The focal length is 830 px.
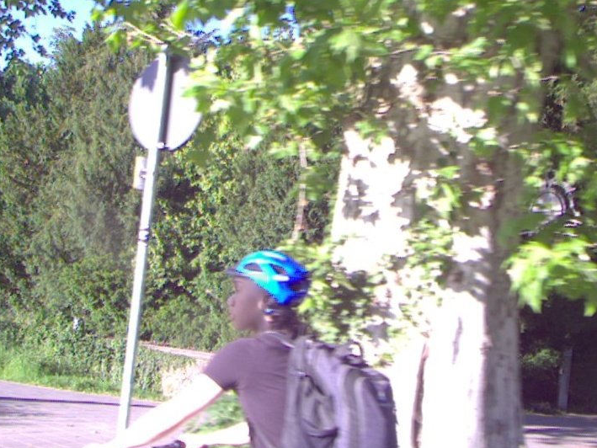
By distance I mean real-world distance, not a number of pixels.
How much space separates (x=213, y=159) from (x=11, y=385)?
10.1 meters

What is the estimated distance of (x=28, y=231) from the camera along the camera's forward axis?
4203cm

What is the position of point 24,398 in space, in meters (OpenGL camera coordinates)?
(-4.14, -2.53, -12.32)

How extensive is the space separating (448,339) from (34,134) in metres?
41.1

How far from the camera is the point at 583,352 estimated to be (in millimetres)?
27282

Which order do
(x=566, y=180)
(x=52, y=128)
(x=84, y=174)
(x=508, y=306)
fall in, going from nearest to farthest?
(x=566, y=180), (x=508, y=306), (x=84, y=174), (x=52, y=128)

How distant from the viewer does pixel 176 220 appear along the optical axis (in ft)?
106

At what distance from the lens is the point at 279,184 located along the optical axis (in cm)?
2357

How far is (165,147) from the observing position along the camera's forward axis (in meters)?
5.28

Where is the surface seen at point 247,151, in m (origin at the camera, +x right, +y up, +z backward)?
(-0.28, 0.37, -4.64)

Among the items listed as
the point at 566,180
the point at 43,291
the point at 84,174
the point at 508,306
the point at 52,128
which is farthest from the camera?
the point at 52,128

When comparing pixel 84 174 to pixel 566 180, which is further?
pixel 84 174

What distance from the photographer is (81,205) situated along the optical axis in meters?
33.0

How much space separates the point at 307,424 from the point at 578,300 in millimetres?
1995

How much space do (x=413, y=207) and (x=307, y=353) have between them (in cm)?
255

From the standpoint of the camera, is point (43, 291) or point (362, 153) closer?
point (362, 153)

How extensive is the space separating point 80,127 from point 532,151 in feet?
108

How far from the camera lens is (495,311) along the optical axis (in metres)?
4.84

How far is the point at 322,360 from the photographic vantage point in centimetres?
253

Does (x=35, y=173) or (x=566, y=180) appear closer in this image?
(x=566, y=180)

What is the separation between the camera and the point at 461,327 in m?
4.67

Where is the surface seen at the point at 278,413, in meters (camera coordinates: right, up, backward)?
(-0.06, -0.55, -2.45)

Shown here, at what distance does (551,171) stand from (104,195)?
30.1m
